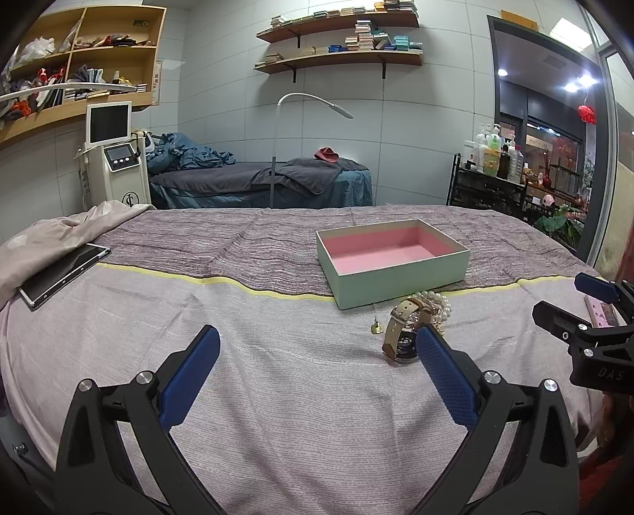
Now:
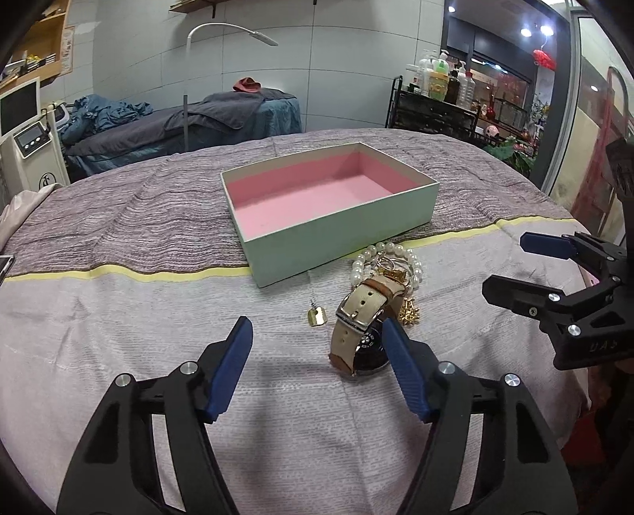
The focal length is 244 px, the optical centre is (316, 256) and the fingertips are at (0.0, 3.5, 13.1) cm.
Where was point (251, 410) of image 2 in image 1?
[327, 373]
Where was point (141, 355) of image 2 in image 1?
[253, 333]
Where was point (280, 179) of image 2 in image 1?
[358, 243]
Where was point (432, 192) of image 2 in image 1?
[465, 257]
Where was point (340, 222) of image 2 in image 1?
[397, 273]
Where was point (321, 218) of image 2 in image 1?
[385, 269]
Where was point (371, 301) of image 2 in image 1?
[410, 307]
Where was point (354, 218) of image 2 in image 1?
[406, 271]
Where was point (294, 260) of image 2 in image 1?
[365, 294]
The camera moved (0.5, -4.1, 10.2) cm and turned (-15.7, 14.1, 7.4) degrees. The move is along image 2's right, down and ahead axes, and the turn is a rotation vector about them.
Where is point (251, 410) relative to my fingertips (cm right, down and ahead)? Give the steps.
Match in image 1: (327, 373)
Lens distortion: too large to triangulate
Depth ≈ 11.7 cm
Right of the camera ≈ -3.8 cm
Down from the camera ≈ 8.9 cm
From the fingertips = (right, down, depth) - fingertips = (-3.8, 8.9, 11.7) - (0.0, 3.5, 13.1) = (-3.8, 5.4, -1.4) cm
Would the fingertips close on that exact spot? no
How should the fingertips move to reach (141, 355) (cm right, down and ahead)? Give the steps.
Match in image 1: (253, 333)
Lens distortion: too large to triangulate
Depth ≈ 12.8 cm
Right of the camera ≈ -12.3 cm
Down from the camera ≈ 7.0 cm
From the fingertips = (right, down, depth) - fingertips = (-12.3, 7.0, 12.8) - (0.0, 3.5, 13.1) = (-12.3, 3.5, -0.3) cm
Would the fingertips close on that exact spot? no
